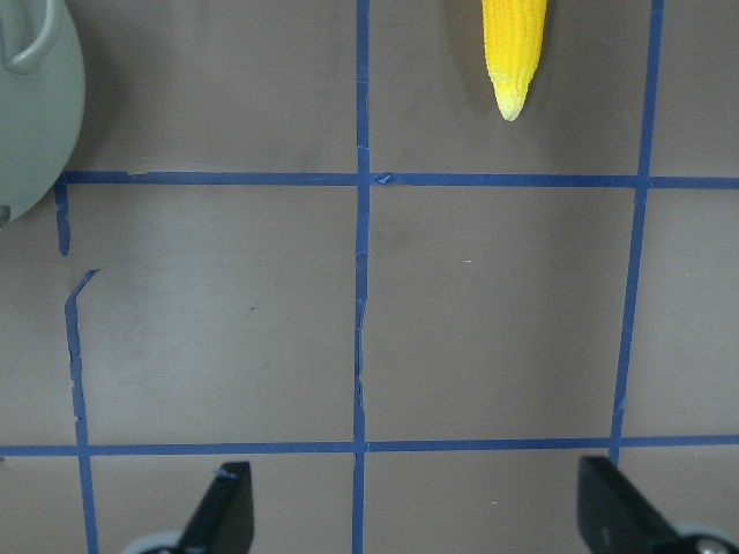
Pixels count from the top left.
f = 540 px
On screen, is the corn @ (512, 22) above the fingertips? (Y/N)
Y
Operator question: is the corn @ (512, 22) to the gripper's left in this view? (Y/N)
N
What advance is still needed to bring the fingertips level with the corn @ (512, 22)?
25.3cm
